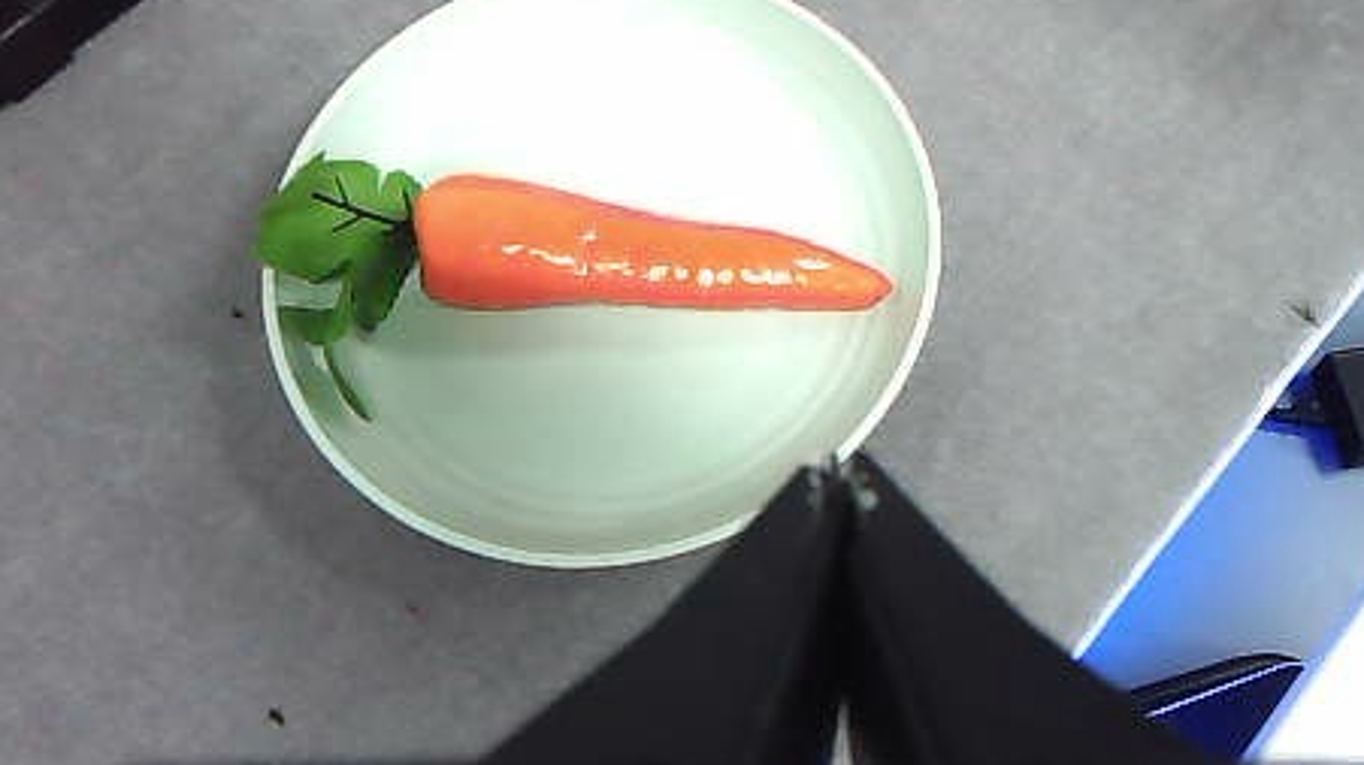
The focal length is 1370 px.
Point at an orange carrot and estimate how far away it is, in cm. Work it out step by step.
Pixel: (503, 243)
Edge pixels: (418, 241), (820, 245)
Size in pixels = √((820 − 418)² + (245 − 241)²) = 402 px
Real size ≈ 11.8 cm
Depth = focal length × real size / size in pixels = 1370 × 11.8 / 402 = 40.2 cm
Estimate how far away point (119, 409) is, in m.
0.41
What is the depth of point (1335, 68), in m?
0.47
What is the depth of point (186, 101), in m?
0.46
